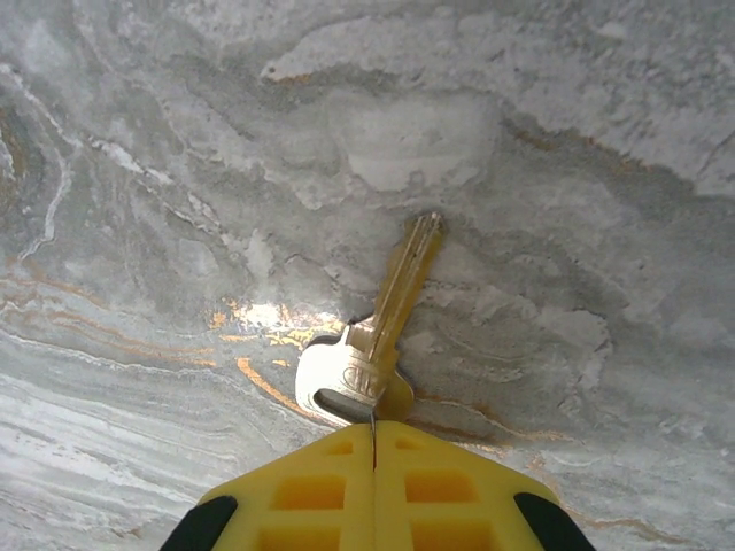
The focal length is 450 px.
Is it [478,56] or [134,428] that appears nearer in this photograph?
[478,56]

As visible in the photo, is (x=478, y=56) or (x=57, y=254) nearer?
(x=478, y=56)

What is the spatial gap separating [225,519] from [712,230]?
8.2 centimetres

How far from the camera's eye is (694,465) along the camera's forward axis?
0.283ft

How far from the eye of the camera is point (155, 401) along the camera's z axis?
0.369 feet

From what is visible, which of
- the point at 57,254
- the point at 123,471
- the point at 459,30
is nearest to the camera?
the point at 459,30

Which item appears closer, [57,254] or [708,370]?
[708,370]

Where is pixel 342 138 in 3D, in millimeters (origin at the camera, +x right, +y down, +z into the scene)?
(-4, -23, 75)

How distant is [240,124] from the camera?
0.08 meters

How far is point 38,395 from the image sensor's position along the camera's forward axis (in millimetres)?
122

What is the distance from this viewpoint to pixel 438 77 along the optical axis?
6.7 centimetres

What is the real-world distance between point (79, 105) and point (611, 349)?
0.11 metres

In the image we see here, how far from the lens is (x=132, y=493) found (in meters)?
0.13

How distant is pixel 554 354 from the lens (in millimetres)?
83

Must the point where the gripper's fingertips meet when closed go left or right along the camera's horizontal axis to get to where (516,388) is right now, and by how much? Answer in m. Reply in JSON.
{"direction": "right", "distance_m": 0.028}

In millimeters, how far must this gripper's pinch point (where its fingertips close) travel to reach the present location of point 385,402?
9

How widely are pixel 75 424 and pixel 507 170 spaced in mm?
130

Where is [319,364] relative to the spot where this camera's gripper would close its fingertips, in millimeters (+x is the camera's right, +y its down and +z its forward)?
(-11, -17, 1)

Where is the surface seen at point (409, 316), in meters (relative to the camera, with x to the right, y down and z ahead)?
(0.008, 0.008, 0.086)

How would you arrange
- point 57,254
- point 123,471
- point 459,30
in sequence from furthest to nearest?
point 123,471 > point 57,254 > point 459,30

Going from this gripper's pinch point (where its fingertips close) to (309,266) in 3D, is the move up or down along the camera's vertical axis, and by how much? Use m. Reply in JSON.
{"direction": "up", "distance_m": 0.037}

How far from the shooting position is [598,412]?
0.282 feet

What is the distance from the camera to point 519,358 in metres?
0.09

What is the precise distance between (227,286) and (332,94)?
0.144 feet

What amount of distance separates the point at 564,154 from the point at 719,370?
0.05m

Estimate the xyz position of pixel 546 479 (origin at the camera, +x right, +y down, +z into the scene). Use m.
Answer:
(0.038, 0.044, 0.096)

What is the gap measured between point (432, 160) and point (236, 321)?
54mm
